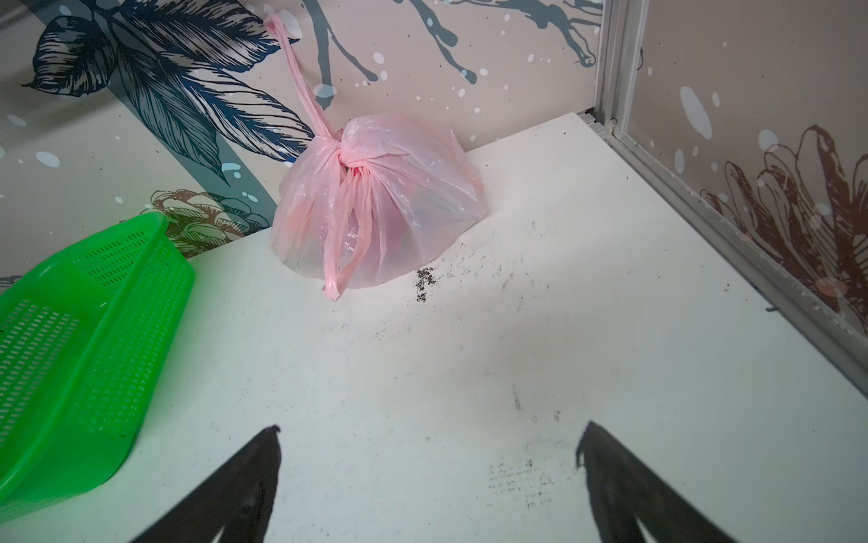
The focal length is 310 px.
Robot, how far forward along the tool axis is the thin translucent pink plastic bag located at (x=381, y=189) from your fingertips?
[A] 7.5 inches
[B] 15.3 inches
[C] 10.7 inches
[C] 10.7 inches
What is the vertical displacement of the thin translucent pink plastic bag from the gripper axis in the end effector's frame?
up 0.3 inches
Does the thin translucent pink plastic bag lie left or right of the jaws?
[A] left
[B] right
[A] left
